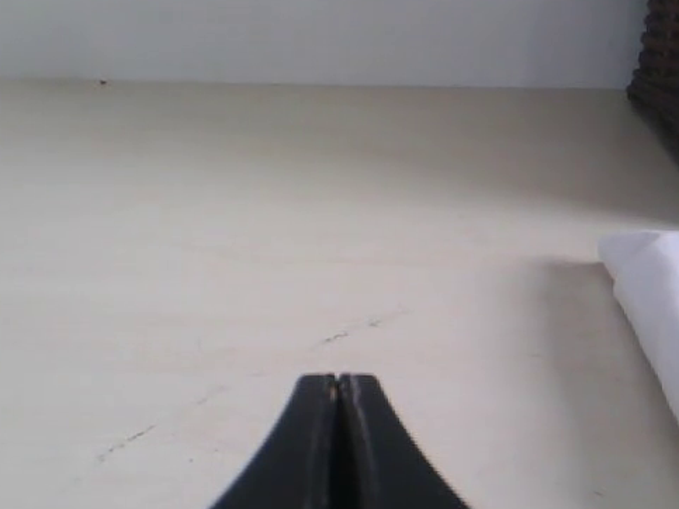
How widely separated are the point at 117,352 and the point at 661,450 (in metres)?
0.274

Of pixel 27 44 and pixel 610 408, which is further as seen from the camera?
pixel 27 44

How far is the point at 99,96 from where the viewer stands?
0.652 m

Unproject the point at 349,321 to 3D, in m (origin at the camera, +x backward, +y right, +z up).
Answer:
(-0.394, 0.006, -0.038)

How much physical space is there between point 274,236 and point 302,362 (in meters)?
0.121

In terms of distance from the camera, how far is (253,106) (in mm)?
634

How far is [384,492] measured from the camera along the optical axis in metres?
0.080

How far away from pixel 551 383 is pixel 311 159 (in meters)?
0.276

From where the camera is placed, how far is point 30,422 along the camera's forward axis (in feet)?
1.104

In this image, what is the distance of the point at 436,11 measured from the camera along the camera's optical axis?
62.6 cm

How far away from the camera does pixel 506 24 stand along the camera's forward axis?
630 mm

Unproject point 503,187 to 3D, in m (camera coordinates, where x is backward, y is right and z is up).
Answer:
(-0.513, 0.122, 0.050)

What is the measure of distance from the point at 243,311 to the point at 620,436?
20.7 cm

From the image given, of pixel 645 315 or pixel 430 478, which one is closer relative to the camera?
pixel 430 478

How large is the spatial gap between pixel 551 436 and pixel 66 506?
0.218m

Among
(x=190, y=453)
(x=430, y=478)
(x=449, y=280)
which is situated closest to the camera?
(x=430, y=478)

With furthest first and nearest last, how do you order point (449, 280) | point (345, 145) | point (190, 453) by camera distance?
point (345, 145) > point (449, 280) > point (190, 453)

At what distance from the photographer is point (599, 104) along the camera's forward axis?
2.082ft

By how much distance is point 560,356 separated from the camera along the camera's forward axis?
1.212 ft

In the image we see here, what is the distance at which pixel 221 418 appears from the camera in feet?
1.108

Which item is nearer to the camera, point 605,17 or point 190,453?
point 190,453

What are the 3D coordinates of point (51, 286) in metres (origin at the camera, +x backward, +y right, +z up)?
(-0.422, -0.175, -0.019)

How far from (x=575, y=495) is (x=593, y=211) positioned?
0.239 meters
